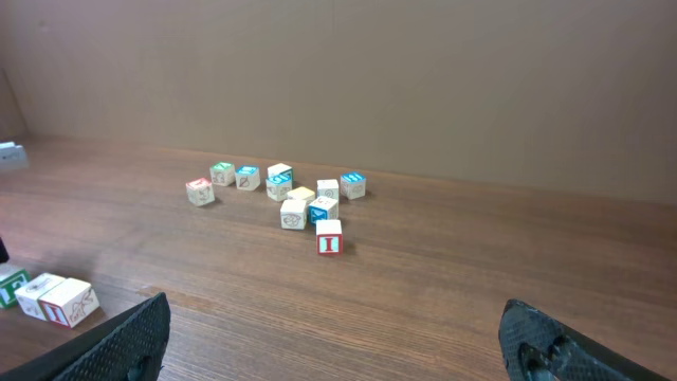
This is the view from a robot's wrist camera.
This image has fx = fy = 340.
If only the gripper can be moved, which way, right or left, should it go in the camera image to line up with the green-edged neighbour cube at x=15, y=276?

Left.

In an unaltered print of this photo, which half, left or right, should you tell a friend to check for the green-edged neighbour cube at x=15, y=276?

Left.

